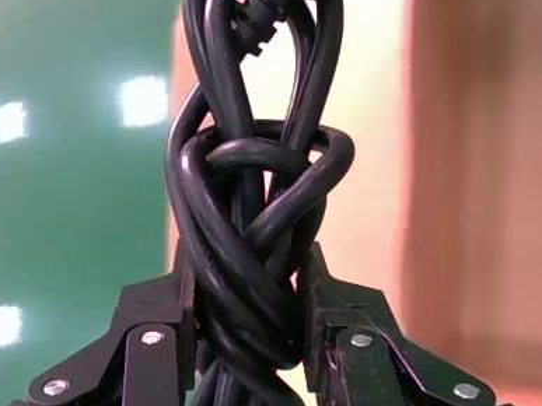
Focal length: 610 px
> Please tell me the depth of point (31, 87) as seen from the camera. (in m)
0.565
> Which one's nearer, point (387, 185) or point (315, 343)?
point (315, 343)
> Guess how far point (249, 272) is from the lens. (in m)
0.137
